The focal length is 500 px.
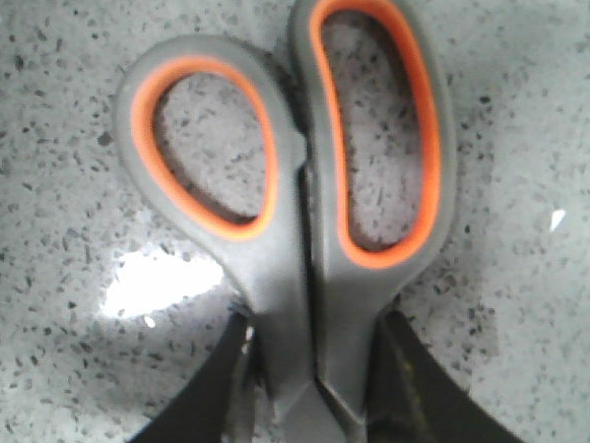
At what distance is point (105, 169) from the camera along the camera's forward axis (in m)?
0.117

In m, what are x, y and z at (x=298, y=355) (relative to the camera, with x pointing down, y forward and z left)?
(0.029, 0.109, -0.001)

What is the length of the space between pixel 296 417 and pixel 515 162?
79 millimetres

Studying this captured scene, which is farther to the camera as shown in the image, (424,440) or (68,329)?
(68,329)

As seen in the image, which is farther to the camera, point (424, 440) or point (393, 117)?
point (393, 117)

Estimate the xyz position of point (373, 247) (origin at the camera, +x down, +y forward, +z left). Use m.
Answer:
(0.006, 0.122, -0.019)

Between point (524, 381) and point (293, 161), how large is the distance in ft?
0.264

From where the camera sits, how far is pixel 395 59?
117 mm

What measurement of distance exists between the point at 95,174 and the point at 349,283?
6.4cm

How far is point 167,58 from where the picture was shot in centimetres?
10.9

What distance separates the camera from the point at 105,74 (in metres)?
0.115

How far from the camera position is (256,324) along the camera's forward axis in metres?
0.108

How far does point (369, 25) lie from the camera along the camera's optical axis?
116 mm

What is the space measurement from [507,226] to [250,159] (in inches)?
2.53

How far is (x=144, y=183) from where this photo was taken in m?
0.108

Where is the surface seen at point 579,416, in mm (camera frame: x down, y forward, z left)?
(49, 127, -72)

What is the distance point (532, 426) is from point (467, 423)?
0.228 ft

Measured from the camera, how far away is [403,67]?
4.60 inches

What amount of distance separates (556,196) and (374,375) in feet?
0.205

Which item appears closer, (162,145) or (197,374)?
(197,374)

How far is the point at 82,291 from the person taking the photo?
12.0 cm
